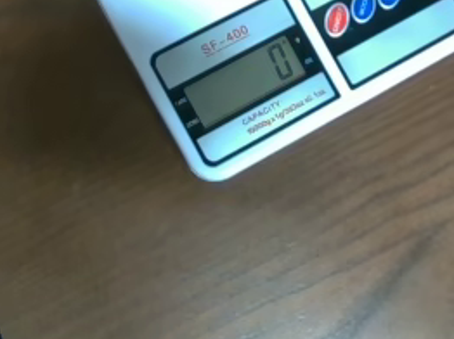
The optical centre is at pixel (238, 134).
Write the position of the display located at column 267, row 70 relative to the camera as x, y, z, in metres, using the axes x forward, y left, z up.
(0.249, -0.012, 0.028)
